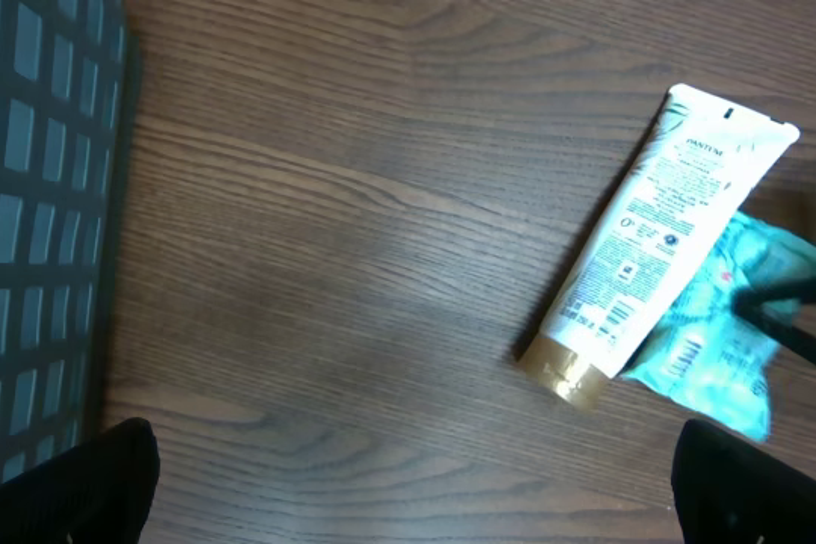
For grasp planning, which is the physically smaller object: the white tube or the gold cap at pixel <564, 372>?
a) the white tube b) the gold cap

b

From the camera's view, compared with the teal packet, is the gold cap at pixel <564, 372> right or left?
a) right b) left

b

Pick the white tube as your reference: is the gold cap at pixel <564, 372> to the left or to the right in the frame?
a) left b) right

a

